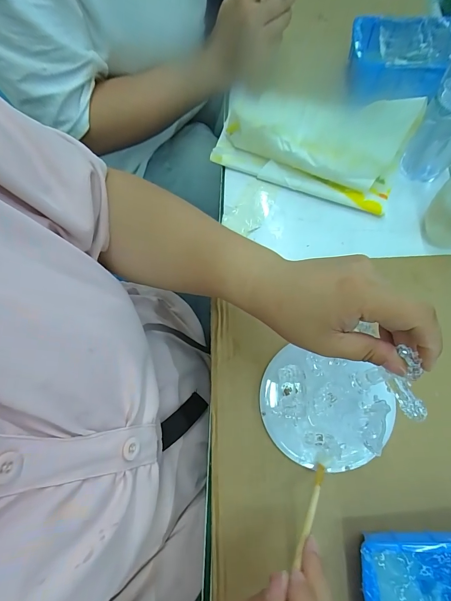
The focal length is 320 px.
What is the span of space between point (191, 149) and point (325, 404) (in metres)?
0.516

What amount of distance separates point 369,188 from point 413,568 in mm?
387

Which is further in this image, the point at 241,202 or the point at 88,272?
the point at 241,202

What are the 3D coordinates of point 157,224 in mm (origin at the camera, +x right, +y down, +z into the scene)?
(-58, -65, 300)

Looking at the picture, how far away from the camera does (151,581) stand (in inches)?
11.72

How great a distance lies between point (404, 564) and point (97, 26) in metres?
0.656

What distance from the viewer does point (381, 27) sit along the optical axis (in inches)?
17.40

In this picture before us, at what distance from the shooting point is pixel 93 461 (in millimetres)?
192

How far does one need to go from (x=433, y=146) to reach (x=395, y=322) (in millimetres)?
311

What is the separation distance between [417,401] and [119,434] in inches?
8.39

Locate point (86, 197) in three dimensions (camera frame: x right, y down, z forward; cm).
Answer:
(-10.0, -7.3, 25.4)

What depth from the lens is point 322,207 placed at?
0.400 metres

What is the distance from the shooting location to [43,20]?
0.396 m

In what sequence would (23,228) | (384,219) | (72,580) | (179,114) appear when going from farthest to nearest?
1. (179,114)
2. (384,219)
3. (23,228)
4. (72,580)

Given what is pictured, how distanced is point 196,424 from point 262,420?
8.9 centimetres

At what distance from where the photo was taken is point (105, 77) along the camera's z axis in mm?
492

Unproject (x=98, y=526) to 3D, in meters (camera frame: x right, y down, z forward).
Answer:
(-0.075, 0.136, 0.183)

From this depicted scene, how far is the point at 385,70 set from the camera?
42.2 centimetres

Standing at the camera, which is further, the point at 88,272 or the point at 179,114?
the point at 179,114

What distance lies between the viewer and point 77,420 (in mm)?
190

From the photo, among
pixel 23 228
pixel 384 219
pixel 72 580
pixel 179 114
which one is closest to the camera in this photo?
pixel 72 580

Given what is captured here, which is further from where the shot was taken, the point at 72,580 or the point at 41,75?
the point at 41,75

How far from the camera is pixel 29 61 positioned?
41.3cm
